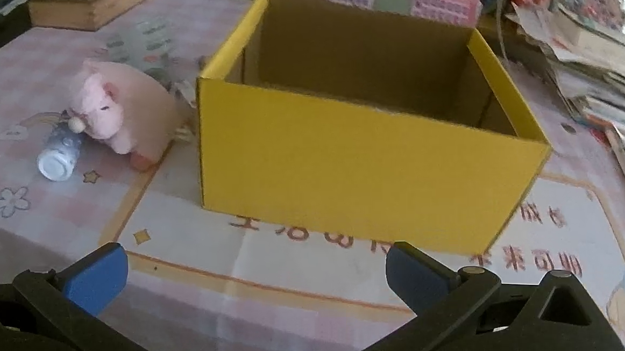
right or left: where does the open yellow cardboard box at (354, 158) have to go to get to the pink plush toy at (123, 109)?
left

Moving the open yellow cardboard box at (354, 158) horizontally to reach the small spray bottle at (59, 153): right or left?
left

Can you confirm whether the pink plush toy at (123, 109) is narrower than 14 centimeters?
Yep.

